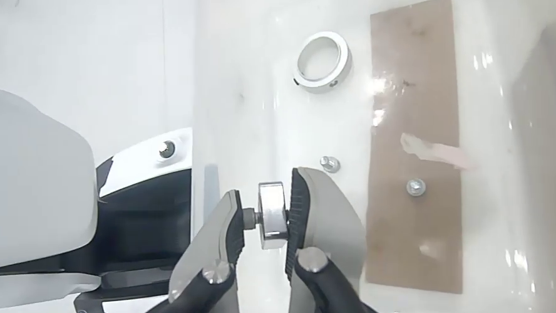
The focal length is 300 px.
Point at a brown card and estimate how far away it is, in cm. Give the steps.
Position in the image: (413, 234)
Edges: (414, 5), (414, 288)
Size in pixels = 288 − 5 = 283 px
Actual size ≈ 21.3 cm
Depth = focal length × actual size / size in pixels = 300 × 21.3 / 283 = 22.6 cm
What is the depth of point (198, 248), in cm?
10.0
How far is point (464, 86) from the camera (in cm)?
20.8
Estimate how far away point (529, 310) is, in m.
0.177
